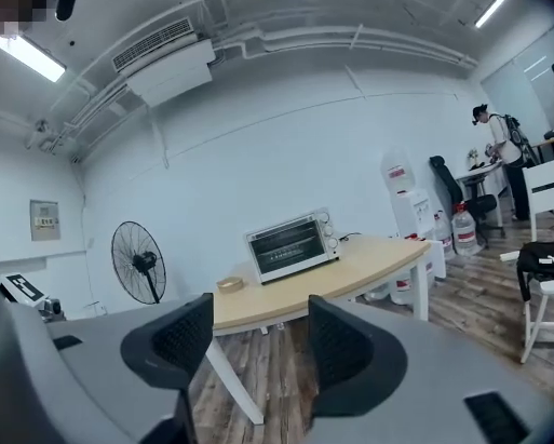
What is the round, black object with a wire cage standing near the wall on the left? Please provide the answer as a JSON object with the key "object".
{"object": "fan"}
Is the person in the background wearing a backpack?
Yes, a dark backpack.
Please report the distance between the lens and the spot at (382, 226). A rough figure will do. Tell me briefly.
Close to 1.7 metres.
Which is nearer to the camera, would you say: the toaster oven located at (292, 246) or the spot at (297, 112)? Tell me briefly.
That's the toaster oven located at (292, 246).
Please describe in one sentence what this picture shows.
A wide-angle view from a gripper with two black fingers shows a white-walled room containing a light wooden table with a toaster oven and a roll of tape on it, a black fan, a water dispenser, and a person standing in the background.
How far is the spot at (382, 226) located from the toaster oven located at (292, 246)? A rough figure will do. Tell me briefly.
Approximately 1.4 metres.
